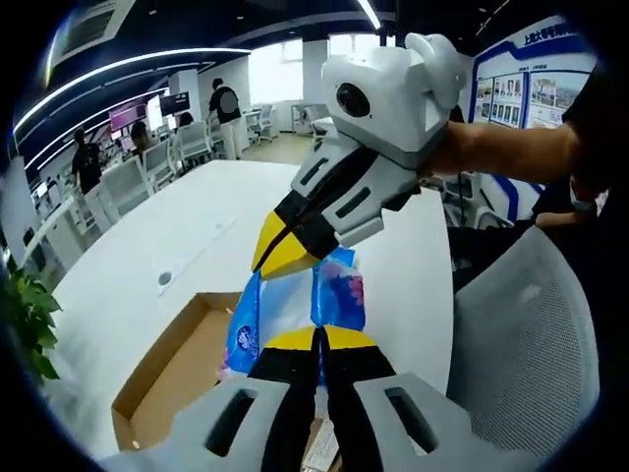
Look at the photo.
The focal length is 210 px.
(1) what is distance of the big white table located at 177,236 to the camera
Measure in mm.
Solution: 496 millimetres
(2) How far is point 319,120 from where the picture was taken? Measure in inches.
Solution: 84.6 inches
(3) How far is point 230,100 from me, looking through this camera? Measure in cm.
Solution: 263.1 centimetres
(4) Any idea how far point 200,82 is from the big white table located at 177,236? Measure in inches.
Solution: 278.8 inches
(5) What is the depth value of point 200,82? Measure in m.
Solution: 4.400 metres
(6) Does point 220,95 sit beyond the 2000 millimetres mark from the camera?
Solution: yes
